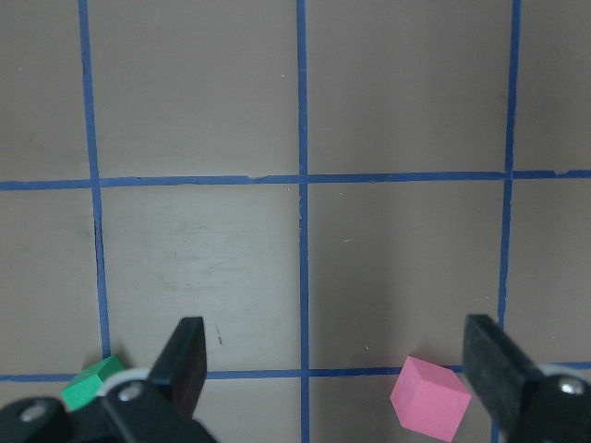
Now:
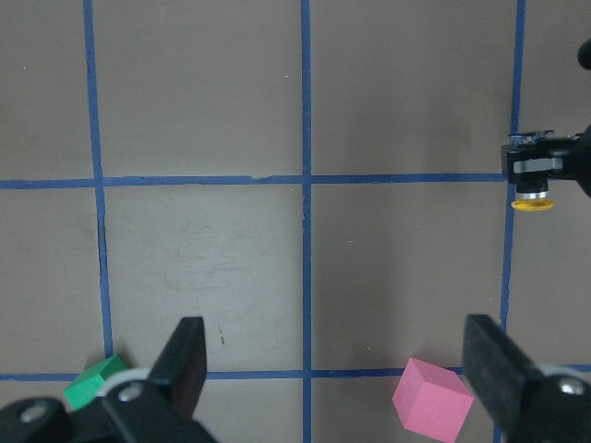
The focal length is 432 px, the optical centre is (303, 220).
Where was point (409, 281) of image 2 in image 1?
[406, 280]
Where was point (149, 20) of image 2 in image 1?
[144, 21]
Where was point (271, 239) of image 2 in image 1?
[268, 239]
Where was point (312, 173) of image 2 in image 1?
[308, 172]
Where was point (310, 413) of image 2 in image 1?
[308, 413]
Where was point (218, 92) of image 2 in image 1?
[214, 92]
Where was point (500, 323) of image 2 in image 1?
[497, 322]
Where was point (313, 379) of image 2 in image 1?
[311, 378]
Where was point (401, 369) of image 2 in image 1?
[399, 368]
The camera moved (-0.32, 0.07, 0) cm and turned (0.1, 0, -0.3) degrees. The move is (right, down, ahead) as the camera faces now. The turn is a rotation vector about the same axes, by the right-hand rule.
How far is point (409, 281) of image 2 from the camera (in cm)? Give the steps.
In image 1: (406, 280)
Lens distortion: small
Corrected for the turn = (406, 280) rotated by (-0.1, 0, 0.3) degrees = (406, 281)
Shift in x = 406 - 409 = -3 px, too small to triangulate
Depth by eye ~ 51.5 cm
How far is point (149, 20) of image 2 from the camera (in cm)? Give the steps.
In image 1: (144, 21)
Lens distortion: small
Corrected for the turn = (144, 21) rotated by (-0.1, 0, 0.3) degrees = (145, 21)
Shift in x = 145 - 149 = -4 px, too small to triangulate
Depth by eye ~ 47.3 cm
